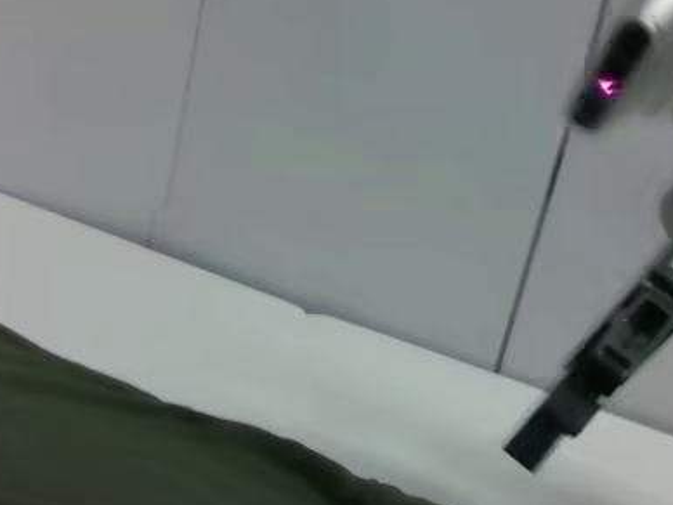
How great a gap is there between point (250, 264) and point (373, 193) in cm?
15.7

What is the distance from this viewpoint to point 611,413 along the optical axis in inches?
37.78

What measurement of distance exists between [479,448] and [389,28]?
423mm

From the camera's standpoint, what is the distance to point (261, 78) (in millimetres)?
1076

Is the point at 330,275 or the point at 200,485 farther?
the point at 330,275

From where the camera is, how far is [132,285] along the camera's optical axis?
3.244 ft

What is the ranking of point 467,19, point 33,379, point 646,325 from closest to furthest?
point 646,325 < point 33,379 < point 467,19

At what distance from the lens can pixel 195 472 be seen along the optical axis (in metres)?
0.627

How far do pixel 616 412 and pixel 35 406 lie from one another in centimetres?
53.2

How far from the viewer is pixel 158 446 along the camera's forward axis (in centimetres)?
65.1

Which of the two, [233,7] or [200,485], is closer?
[200,485]

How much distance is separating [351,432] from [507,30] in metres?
0.414

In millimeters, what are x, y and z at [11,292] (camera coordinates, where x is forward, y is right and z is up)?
(883, -277, -34)

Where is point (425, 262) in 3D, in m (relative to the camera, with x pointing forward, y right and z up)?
(1.021, 0.085, -0.010)

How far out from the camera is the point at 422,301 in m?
1.026

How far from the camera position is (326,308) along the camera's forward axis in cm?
106.7

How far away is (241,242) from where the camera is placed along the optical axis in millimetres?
1103

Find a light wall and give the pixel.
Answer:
(304, 104)
